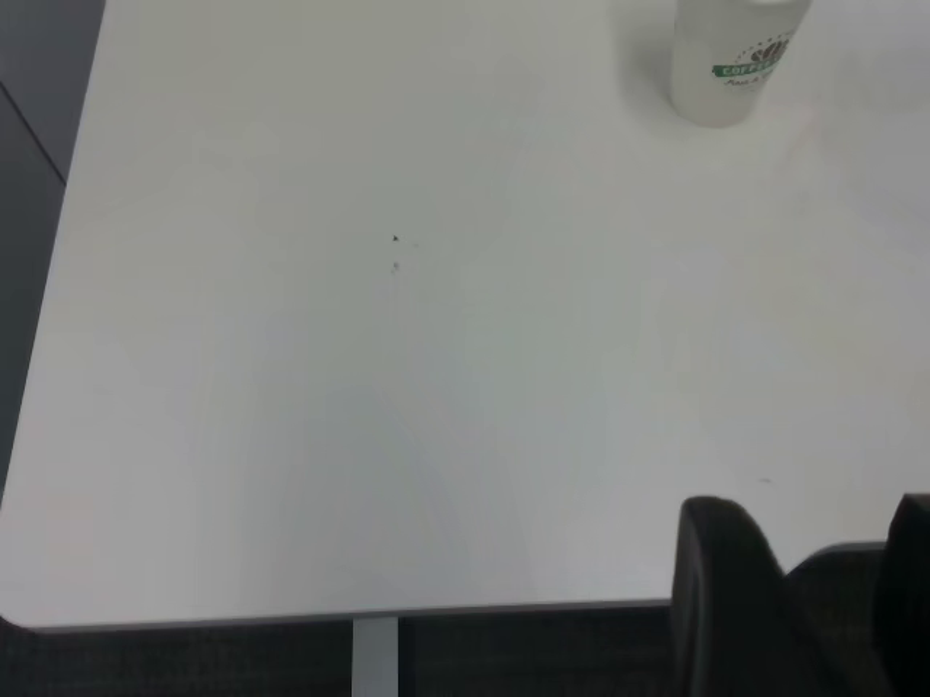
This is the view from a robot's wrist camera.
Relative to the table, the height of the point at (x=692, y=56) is 0.05 metres.
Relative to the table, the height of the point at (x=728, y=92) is 0.04 metres.
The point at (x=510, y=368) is 0.00 metres above the table.
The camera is 0.47 metres above the table.
